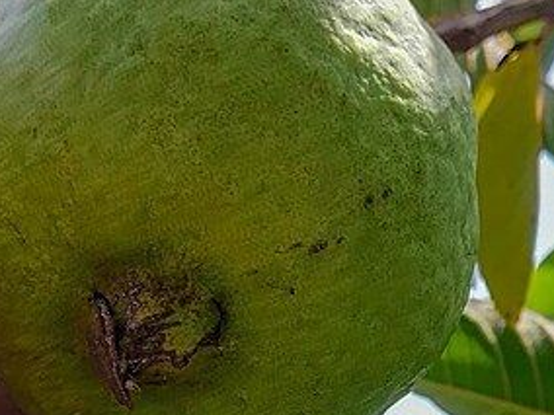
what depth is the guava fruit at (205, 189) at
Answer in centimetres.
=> around 32.8 cm
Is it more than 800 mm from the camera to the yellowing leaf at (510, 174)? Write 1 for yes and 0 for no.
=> 0
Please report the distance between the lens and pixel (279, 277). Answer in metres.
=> around 0.330 m
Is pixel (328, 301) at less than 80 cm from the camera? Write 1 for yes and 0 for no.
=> 1
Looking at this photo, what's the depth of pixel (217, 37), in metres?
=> around 0.333 m
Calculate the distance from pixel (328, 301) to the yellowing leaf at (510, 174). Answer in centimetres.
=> around 9.1 cm
